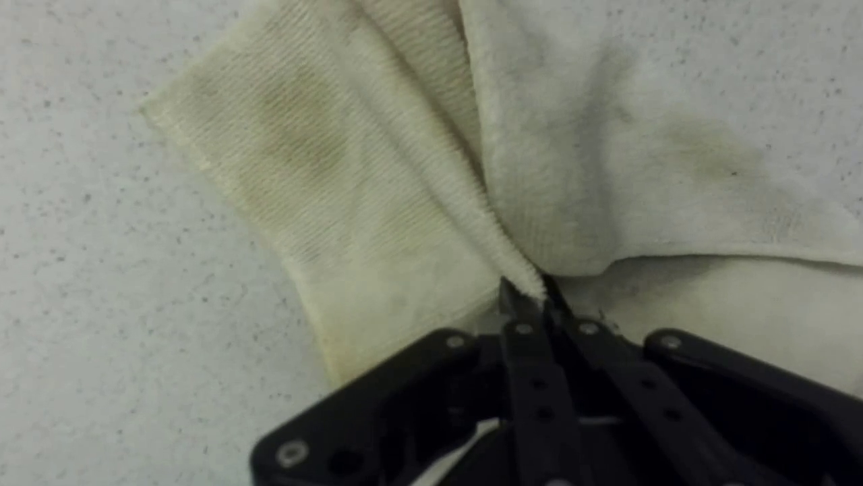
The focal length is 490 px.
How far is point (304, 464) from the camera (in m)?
0.084
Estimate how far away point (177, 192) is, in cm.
18.5
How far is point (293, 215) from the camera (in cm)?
17.7
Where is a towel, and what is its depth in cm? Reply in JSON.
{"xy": [450, 146], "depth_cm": 16.7}
